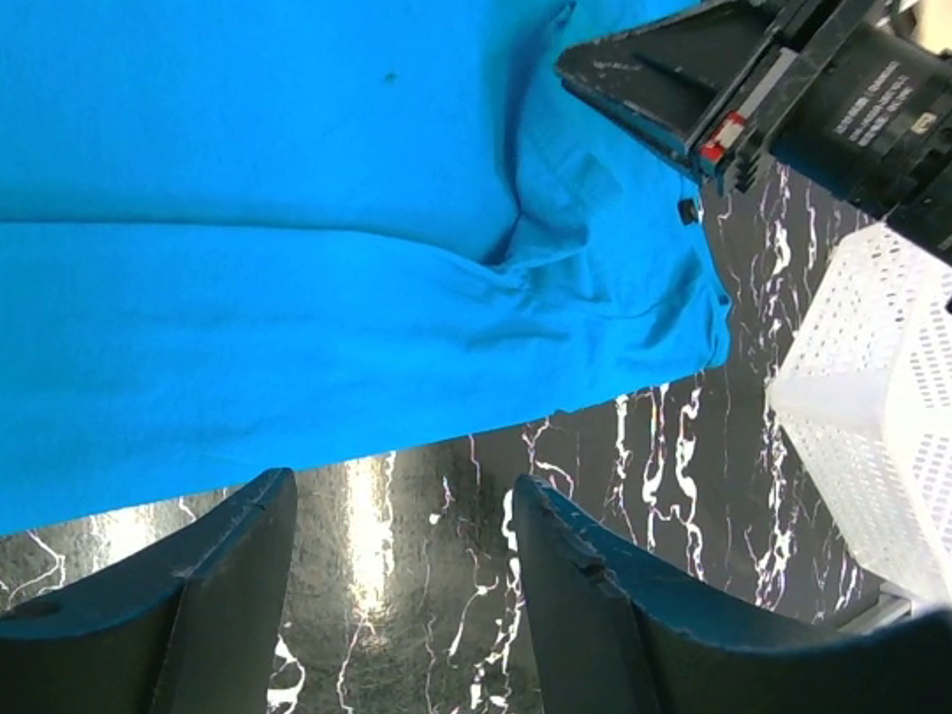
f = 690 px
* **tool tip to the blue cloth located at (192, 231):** 16.9 centimetres.
